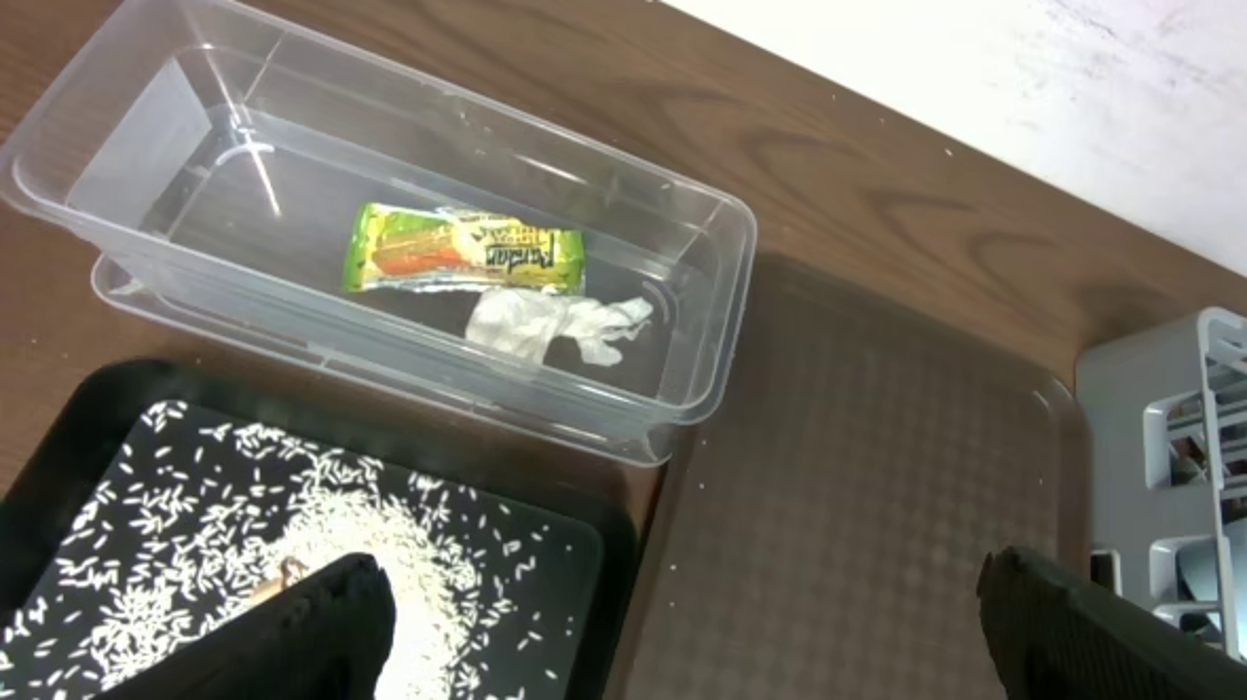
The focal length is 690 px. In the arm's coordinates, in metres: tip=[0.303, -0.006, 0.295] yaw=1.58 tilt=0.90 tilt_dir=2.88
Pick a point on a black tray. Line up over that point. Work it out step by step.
Black tray: pixel (129, 385)
Going straight down, the gripper lands at: (498, 618)
Gap right in the picture ~ -0.194 m
Gap up in the picture ~ 0.106 m
Picture right, in the arm's axes = (cos(yaw), sin(yaw)) = (cos(1.58), sin(1.58)) = (-0.009, 1.000)
Picture up, in the arm's axes = (-sin(yaw), cos(yaw)) = (-1.000, -0.009)
Move = gap right * picture right + gap up * picture up = -0.194 * (-0.009, 1.000) + 0.106 * (-1.000, -0.009) = (-0.104, -0.195) m
Goal = tip + move = (0.303, -0.006) + (-0.104, -0.195) = (0.199, -0.201) m
Distance to move = sqrt((-0.104)**2 + (-0.195)**2) = 0.221 m
Lined up before the move (within 0.02 m)? 0.221 >= 0.02, so no
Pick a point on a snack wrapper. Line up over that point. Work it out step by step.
Snack wrapper: pixel (457, 248)
Going straight down, the gripper lands at: (498, 618)
Gap right in the picture ~ -0.046 m
Gap up in the picture ~ 0.204 m
Picture right, in the arm's axes = (cos(yaw), sin(yaw)) = (cos(1.58), sin(1.58)) = (-0.009, 1.000)
Picture up, in the arm's axes = (-sin(yaw), cos(yaw)) = (-1.000, -0.009)
Move = gap right * picture right + gap up * picture up = -0.046 * (-0.009, 1.000) + 0.204 * (-1.000, -0.009) = (-0.204, -0.048) m
Goal = tip + move = (0.303, -0.006) + (-0.204, -0.048) = (0.099, -0.054) m
Distance to move = sqrt((-0.204)**2 + (-0.048)**2) = 0.210 m
Lined up before the move (within 0.02 m)? 0.210 >= 0.02, so no
